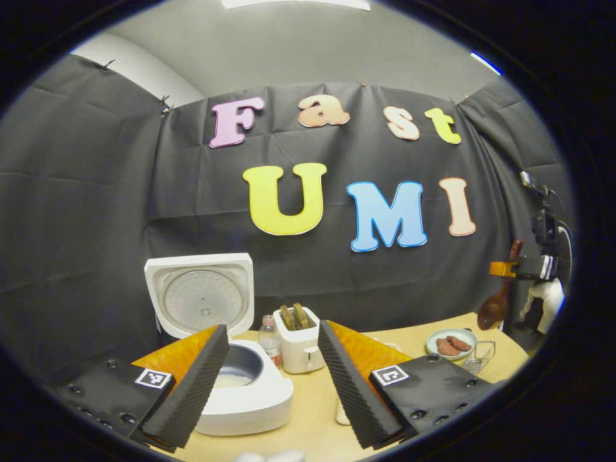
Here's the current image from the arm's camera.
Judging from the image, how far is the toaster @ 299,346 from the small bottle @ 270,337? -> 9.1 cm
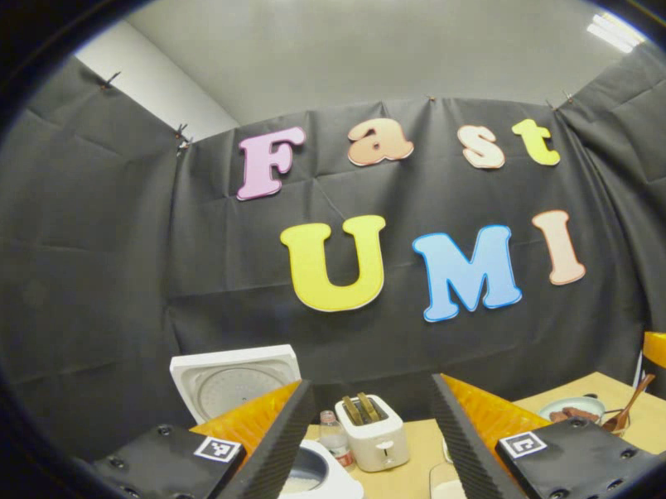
Judging from the image, how far is the spot at pixel 290,99 from the spot at pixel 579,219? -> 265.3 cm
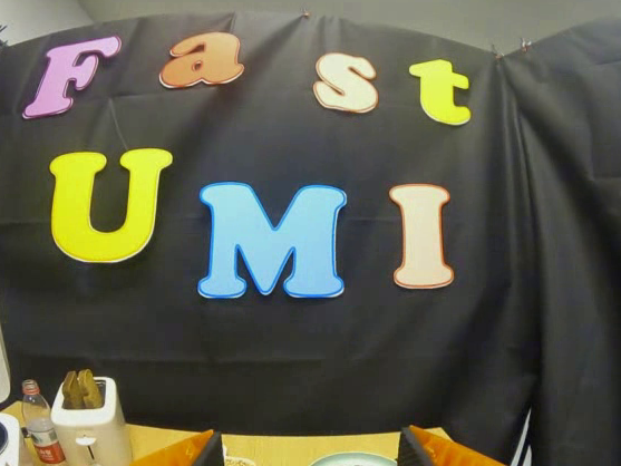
Judging from the image, how far is the spot at pixel 138,132 from the spot at pixel 93,48? -> 42.0 cm
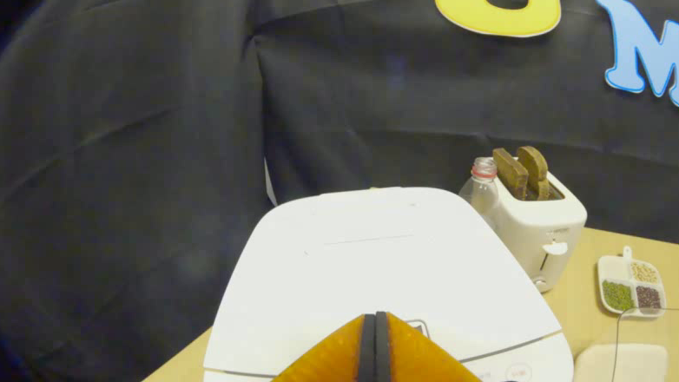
Judging from the image, how far is the spot at pixel 553,194 from the spot at pixel 306,167? -> 71.2 cm
